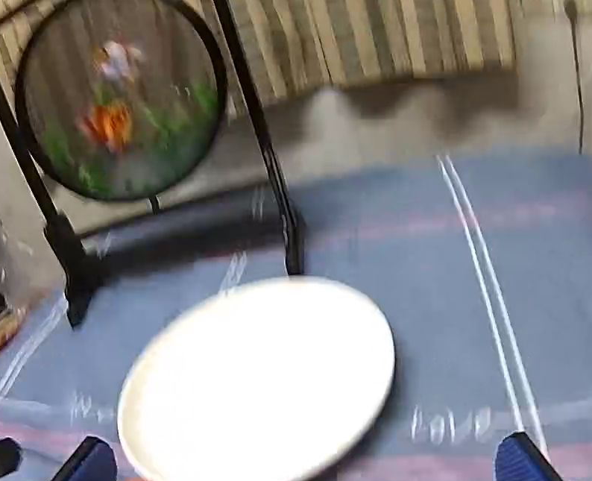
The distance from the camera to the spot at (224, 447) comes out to 346 millimeters.
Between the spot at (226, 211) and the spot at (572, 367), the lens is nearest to the spot at (572, 367).
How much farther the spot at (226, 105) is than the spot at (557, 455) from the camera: 280 millimeters.
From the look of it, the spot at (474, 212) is 531 millimeters from the camera.
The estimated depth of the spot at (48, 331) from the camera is 602 millimeters.
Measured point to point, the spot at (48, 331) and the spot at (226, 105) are 412 millimeters apart.
